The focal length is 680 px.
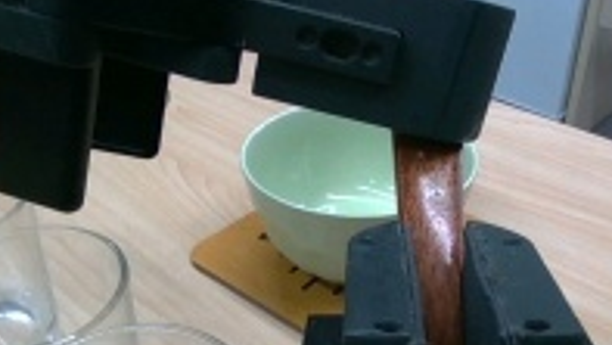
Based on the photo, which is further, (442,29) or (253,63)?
(253,63)

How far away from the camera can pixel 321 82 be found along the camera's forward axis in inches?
4.45

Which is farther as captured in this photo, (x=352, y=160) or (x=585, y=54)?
(x=585, y=54)

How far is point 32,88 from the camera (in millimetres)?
127

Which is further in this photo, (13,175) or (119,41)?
(13,175)

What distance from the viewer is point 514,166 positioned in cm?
46.6

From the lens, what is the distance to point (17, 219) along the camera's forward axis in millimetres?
274

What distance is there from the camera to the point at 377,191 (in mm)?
404

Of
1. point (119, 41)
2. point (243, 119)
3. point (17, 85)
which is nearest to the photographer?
point (119, 41)

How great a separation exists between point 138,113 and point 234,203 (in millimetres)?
282

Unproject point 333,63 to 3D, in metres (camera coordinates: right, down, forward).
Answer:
(0.005, -0.017, 0.109)

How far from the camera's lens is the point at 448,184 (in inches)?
3.95

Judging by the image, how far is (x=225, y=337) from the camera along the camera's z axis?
333 millimetres

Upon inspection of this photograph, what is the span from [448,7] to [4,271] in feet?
0.765

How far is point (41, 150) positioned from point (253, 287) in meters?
0.239

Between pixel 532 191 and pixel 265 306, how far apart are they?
202 mm

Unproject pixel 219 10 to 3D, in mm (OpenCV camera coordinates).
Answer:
(-12, -24, 104)

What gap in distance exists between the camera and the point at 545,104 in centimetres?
166.7

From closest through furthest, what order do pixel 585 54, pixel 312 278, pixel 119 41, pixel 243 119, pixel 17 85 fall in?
pixel 119 41
pixel 17 85
pixel 312 278
pixel 243 119
pixel 585 54

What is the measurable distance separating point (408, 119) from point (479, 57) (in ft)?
0.050

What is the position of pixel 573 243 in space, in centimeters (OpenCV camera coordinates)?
(16.0, 4.2, 38.8)

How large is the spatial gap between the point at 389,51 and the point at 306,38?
0.044 feet

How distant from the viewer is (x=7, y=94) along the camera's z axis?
0.420 feet
